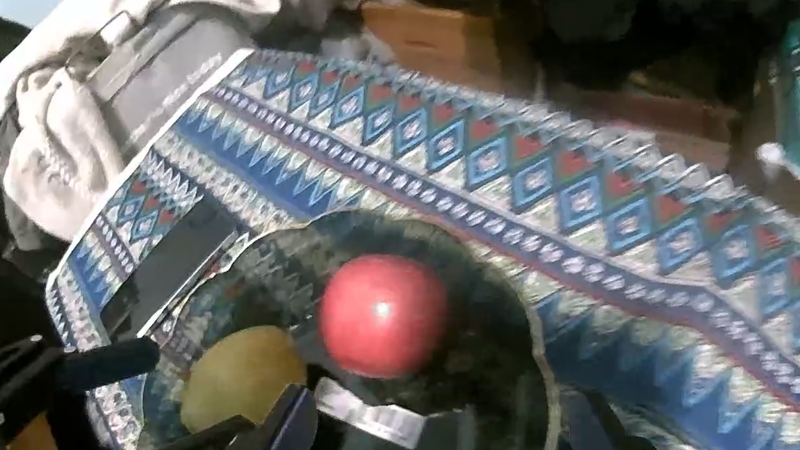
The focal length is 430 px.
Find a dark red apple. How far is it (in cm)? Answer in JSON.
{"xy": [382, 307], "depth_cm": 19.9}
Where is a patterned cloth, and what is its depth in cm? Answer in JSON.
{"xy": [737, 341], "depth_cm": 18.6}
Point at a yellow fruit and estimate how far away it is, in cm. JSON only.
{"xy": [247, 369], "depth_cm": 20.6}
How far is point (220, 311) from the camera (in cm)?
28.3
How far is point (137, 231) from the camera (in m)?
0.36
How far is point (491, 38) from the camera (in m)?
0.65
